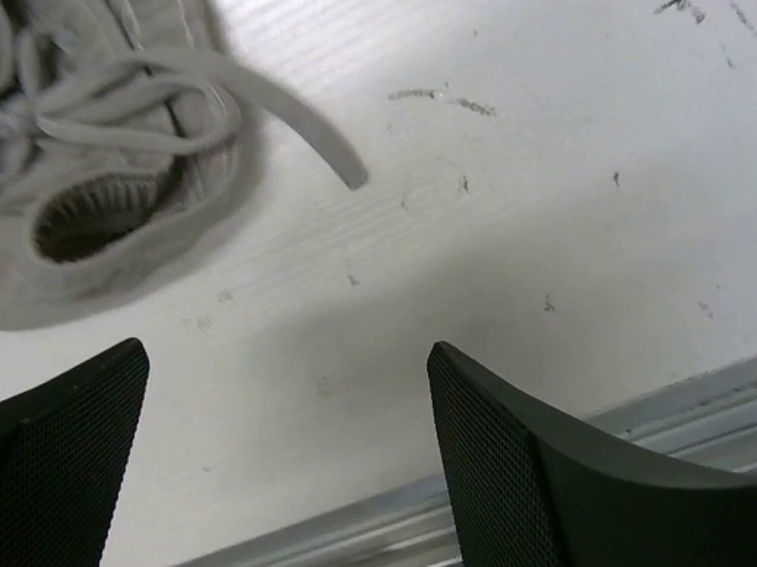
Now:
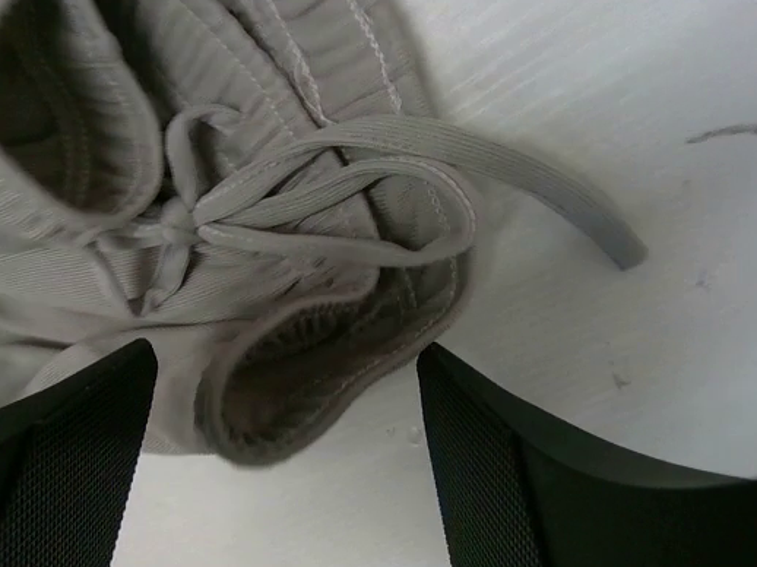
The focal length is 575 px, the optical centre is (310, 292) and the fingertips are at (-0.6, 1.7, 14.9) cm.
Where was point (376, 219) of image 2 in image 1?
[175, 126]
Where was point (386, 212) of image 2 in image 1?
[183, 122]
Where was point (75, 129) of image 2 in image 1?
out of view
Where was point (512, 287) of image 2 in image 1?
[277, 202]
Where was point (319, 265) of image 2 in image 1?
[127, 154]
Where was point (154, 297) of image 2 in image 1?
out of view
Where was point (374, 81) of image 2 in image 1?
[177, 22]
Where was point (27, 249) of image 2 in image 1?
out of view
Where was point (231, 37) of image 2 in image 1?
out of view
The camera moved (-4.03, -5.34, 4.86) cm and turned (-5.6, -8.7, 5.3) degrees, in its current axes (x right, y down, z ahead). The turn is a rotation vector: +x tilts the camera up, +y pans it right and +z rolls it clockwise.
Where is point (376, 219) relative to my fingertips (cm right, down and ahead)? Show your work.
Same point in image 1: (175, 126)
Lens distortion: small
With the camera's turn undone = (175, 126) rotated by (5.6, 8.7, -5.3) degrees = (244, 78)
Shift in y = 78 - 219 = -141 px
Pixels from centre = 78 - 292 = -214 px
Depth = (focal length * move down - pixels from centre * move ahead) / shift = (575 * (-5.34) - (-214) * 4.86) / (-141) = (-3070.5 - (-1040.04)) / (-141) = -2030.46 / (-141) = 14.4 cm
Right of the camera = (x - centre x) * depth / focal length = (376 - 310) * 14.4 / 575 = 1.7 cm
Down from the camera = (y - centre y) * depth / focal length = (219 - 292) * 14.4 / 575 = -1.8 cm
From the fingertips = (right, down, depth) - fingertips = (1.7, -1.8, 14.4) - (-0.6, 1.7, 14.9) = (2.3, -3.5, -0.5) cm
Between the fingers? no
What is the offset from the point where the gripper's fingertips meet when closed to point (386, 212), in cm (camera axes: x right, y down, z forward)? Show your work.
Same point in image 1: (183, 122)
Lens distortion: small
With the camera's turn undone = (183, 122) rotated by (5.6, 8.7, -5.3) degrees = (252, 73)
Shift in y = 73 - 212 = -139 px
Pixels from centre = 73 - 292 = -219 px
Depth = (focal length * move down - pixels from centre * move ahead) / shift = (575 * (-5.34) - (-219) * 4.86) / (-139) = (-3070.5 - (-1064.34)) / (-139) = -2006.16 / (-139) = 14.4 cm
Right of the camera = (x - centre x) * depth / focal length = (386 - 310) * 14.4 / 575 = 1.9 cm
Down from the camera = (y - centre y) * depth / focal length = (212 - 292) * 14.4 / 575 = -2.0 cm
From the fingertips = (right, down, depth) - fingertips = (1.9, -2.0, 14.4) - (-0.6, 1.7, 14.9) = (2.5, -3.7, -0.5) cm
Between the fingers? no
